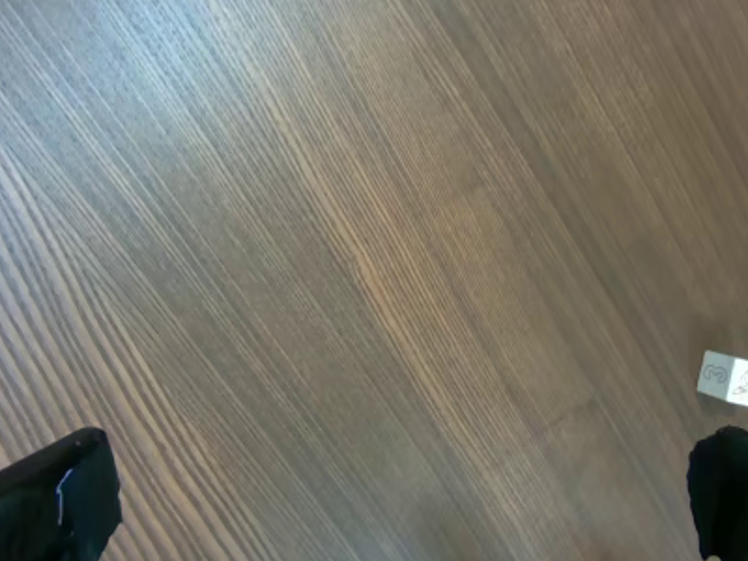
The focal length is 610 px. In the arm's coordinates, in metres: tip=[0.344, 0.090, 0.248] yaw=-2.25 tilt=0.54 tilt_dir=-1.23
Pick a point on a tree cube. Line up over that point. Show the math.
Tree cube: pixel (732, 382)
Where the gripper would land: (277, 302)
Error right in the image ≈ 0.299 m
Error up in the image ≈ -0.058 m
Image right, in the arm's axes = (cos(yaw), sin(yaw)) = (cos(-2.25), sin(-2.25)) = (-0.628, -0.778)
Image up, in the arm's axes = (-sin(yaw), cos(yaw)) = (0.778, -0.628)
Move = error right × image right + error up × image up = 0.299 × (-0.628, -0.778) + (-0.058) × (0.778, -0.628) = (-0.233, -0.196) m
Target = tip + move = (0.344, 0.090) + (-0.233, -0.196) = (0.111, -0.106) m
Length of the move = √((-0.233)² + (-0.196)²) = 0.304 m
Lined up already (within 0.02 m)? 0.304 ≥ 0.02, so no
